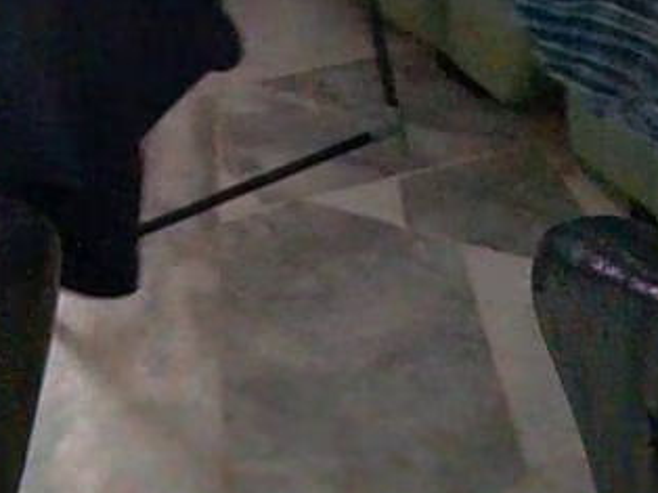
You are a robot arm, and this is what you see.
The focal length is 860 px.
Input: Distance of the spot at pixel (606, 319) from the lens?
a. 41 mm b. 177 mm c. 369 mm d. 85 mm
Output: d
Input: How far does the camera sit from the spot at pixel (638, 357)?
a. 158 mm b. 80 mm
Output: b
Input: Let me know the depth of the spot at pixel (439, 236).
a. 512 mm b. 259 mm c. 1014 mm d. 2007 mm
Output: c
Input: Depth reading at the spot at pixel (122, 351)?
a. 922 mm b. 1387 mm
Output: a
Input: So how far away from us is the spot at pixel (258, 269) in this picture?
a. 994 mm b. 1716 mm c. 2961 mm
Output: a
Input: Distance between the spot at pixel (606, 319) and the spot at pixel (122, 351) please
a. 881 mm b. 581 mm c. 1335 mm
Output: a
Input: Tell me the distance from the camera to the spot at pixel (476, 212).
a. 1037 mm b. 520 mm
Output: a
